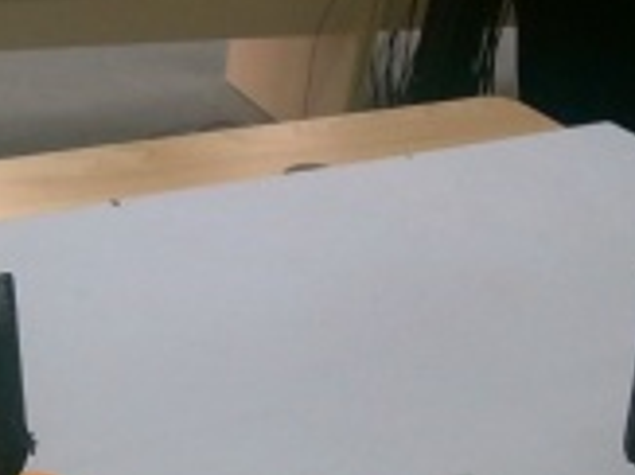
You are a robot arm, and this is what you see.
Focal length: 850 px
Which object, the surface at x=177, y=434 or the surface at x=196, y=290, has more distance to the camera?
the surface at x=196, y=290
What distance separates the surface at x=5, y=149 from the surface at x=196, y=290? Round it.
169 centimetres
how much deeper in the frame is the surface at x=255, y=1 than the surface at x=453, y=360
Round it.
138 centimetres
